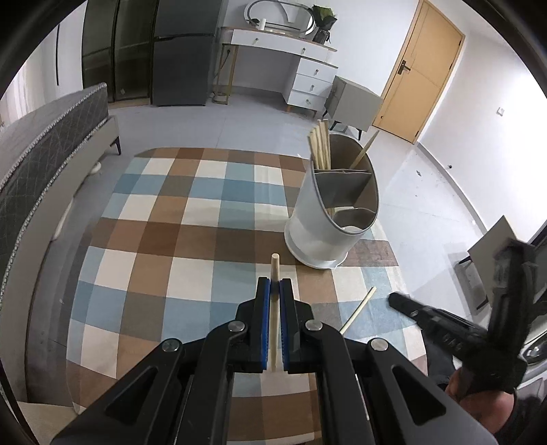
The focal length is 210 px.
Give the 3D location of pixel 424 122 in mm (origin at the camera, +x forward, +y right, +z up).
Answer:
(2092, 2149, 1577)

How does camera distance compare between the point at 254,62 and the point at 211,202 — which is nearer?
the point at 211,202

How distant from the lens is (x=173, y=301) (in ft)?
0.82

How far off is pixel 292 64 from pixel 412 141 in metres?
2.09

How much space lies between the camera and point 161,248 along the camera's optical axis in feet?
0.95

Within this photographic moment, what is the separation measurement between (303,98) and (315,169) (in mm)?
1725

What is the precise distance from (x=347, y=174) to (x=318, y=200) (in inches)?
2.57

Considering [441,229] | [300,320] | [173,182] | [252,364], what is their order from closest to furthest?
1. [252,364]
2. [300,320]
3. [173,182]
4. [441,229]

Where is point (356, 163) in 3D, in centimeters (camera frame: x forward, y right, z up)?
(27.9, 12.2, 10.2)

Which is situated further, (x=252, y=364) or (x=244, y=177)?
(x=244, y=177)

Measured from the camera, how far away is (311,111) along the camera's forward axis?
1.83 metres

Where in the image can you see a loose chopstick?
(358, 310)

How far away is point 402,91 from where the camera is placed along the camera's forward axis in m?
1.77

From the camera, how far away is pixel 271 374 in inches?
8.66

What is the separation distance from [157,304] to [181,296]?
37 mm

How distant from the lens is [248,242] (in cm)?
33.4

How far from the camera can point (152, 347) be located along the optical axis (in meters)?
0.20

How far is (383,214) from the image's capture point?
1.06 m
